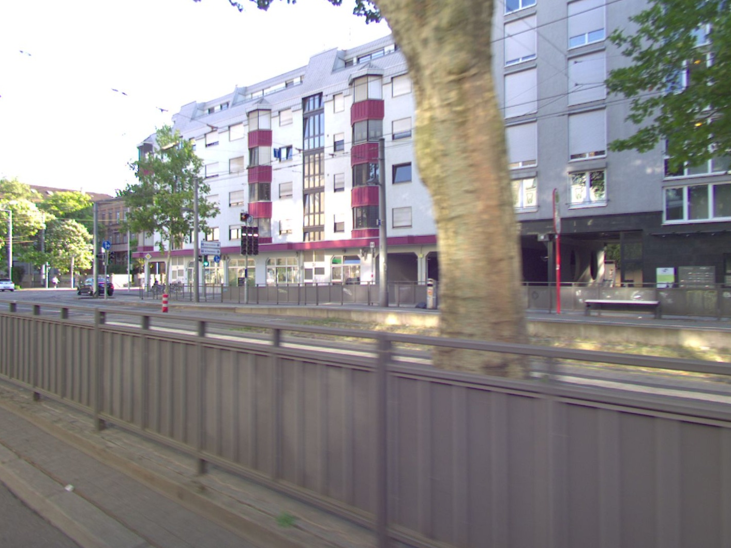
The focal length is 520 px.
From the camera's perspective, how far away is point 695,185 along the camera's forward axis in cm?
2368

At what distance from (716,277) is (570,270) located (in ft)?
27.3

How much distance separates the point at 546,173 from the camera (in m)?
27.5

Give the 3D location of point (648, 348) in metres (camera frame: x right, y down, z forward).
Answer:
(6.03, 1.54, 11.54)

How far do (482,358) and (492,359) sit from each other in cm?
19

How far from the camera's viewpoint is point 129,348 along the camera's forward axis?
8969 mm

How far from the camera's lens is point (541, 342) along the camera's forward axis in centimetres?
1293

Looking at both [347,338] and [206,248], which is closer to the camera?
[347,338]

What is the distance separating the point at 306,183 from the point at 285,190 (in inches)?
76.8

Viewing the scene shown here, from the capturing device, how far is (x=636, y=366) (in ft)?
30.1

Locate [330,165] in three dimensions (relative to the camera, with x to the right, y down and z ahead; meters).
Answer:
(-2.56, -7.51, 36.34)

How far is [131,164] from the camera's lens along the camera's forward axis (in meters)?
27.7

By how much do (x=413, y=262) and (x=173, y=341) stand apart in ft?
95.4

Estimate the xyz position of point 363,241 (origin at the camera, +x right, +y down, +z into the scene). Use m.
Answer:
(-0.20, -2.04, 33.60)

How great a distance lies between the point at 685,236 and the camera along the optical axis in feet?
75.8

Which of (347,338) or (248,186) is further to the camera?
(248,186)

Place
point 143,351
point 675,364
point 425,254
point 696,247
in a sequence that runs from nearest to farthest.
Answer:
point 143,351
point 675,364
point 696,247
point 425,254

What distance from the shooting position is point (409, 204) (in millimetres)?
32402

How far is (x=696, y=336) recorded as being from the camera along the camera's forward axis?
11.2 meters

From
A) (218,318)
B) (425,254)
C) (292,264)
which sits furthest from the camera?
(292,264)

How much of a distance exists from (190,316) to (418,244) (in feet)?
48.1

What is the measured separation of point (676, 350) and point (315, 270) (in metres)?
27.7

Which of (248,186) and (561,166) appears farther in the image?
(248,186)
